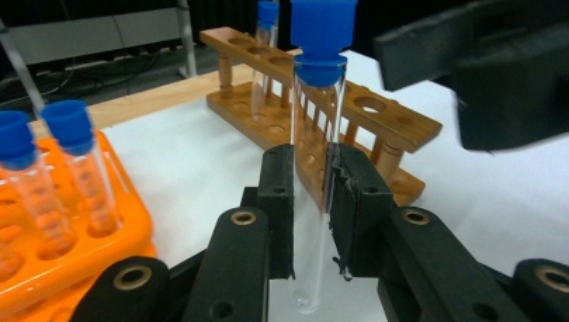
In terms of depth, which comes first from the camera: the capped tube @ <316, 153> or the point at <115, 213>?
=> The capped tube @ <316, 153> is closer to the camera.
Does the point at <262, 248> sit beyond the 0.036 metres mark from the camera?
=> yes
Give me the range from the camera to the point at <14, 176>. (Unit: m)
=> Roughly 0.120 metres from the viewpoint.
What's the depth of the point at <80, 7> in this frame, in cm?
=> The camera is 156.4 centimetres from the point at <80, 7>.
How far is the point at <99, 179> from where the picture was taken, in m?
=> Somewhere near 0.143 metres.
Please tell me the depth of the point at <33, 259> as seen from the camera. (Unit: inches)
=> It's 5.7 inches away.
